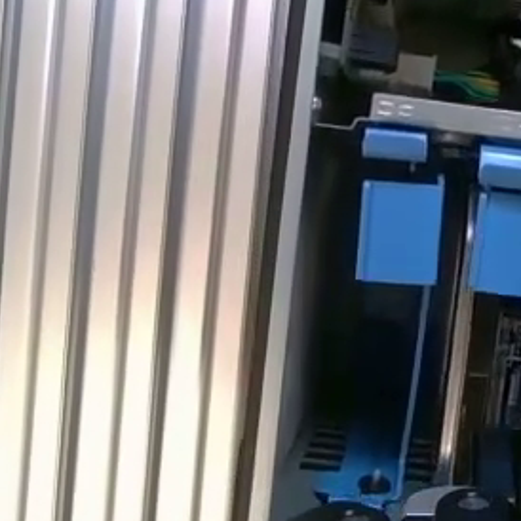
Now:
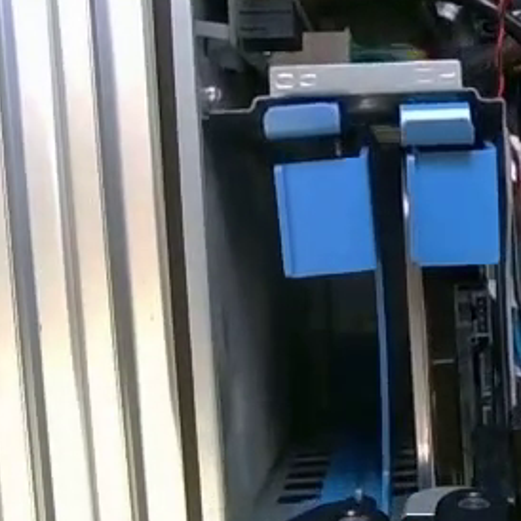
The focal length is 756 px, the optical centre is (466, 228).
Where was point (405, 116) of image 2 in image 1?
[485, 158]
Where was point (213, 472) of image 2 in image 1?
[268, 438]
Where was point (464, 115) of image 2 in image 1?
out of view
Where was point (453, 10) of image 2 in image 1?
out of view
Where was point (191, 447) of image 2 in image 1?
[252, 414]
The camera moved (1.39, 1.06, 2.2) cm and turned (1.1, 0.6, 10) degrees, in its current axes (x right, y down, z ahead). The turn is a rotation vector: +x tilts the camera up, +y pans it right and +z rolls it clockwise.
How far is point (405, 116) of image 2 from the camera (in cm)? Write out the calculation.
Match in image 1: (485, 158)
Lens distortion: small
Without the rotation = (485, 158) rotated by (-1.1, -0.6, -10) degrees = (466, 171)
Parallax in x = 466 - 405 = 61 px
Pixels from centre = 466 - 466 = 0 px
Depth = (focal length · move right - pixels from centre · move ahead) / parallax = (756 · 1.39 - 0 · 2.2) / 61 = (1050.84 - 0) / 61 = 1050.84 / 61 = 17.2 cm
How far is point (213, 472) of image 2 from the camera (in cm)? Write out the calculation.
Match in image 1: (268, 438)
Lens distortion: small
Without the rotation = (268, 438) rotated by (-1.1, -0.6, -10) degrees = (299, 486)
Parallax in x = 299 - 213 = 86 px
Pixels from centre = 299 - 466 = -167 px
Depth = (focal length · move right - pixels from centre · move ahead) / parallax = (756 · 1.39 - (-167) · 2.2) / 86 = (1050.84 - (-367.4)) / 86 = 1418.24 / 86 = 16.5 cm
